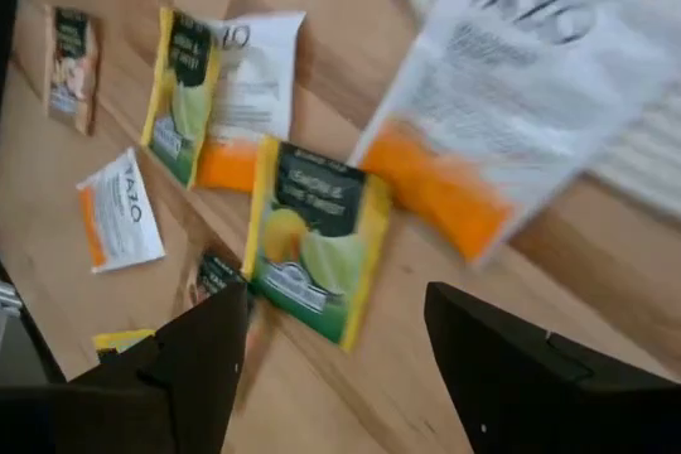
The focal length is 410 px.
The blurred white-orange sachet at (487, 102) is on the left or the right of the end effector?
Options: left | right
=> right
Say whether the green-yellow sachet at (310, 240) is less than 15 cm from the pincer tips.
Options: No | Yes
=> Yes
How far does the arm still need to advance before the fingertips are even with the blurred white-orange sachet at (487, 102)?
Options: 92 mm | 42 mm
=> 42 mm
